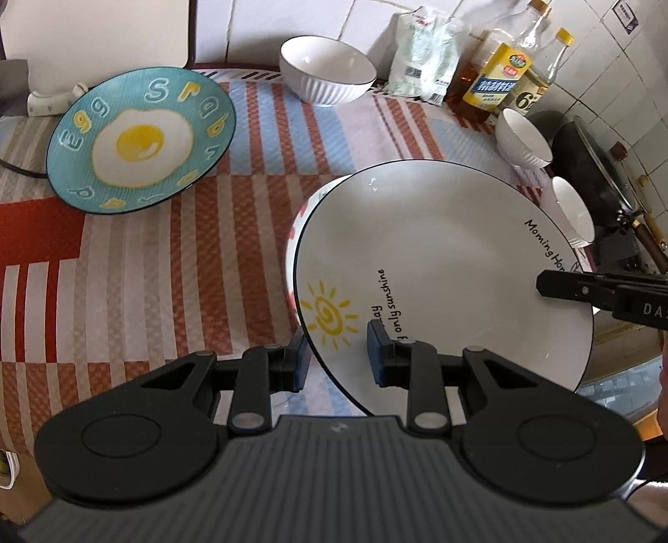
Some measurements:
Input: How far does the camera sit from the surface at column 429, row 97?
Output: Roughly 0.416 meters.
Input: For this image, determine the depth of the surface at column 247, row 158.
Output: I'd estimate 0.291 meters.
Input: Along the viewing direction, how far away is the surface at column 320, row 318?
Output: The camera is 0.162 meters from the surface at column 320, row 318.
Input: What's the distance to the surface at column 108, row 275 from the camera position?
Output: About 0.208 meters.
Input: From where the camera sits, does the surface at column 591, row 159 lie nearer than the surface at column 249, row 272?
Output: no
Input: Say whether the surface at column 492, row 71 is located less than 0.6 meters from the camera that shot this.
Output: yes
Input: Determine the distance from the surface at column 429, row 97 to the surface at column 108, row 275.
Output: My estimate is 0.472 meters.
